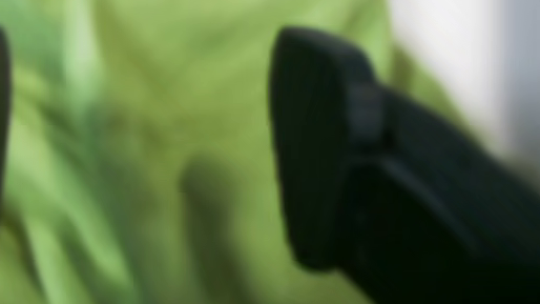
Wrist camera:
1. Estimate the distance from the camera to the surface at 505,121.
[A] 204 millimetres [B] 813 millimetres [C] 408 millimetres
A
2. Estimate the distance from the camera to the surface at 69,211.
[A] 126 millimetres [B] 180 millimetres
B
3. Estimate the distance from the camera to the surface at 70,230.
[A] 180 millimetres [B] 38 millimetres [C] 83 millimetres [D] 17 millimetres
A
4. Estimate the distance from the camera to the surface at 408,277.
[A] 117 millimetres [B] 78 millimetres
B
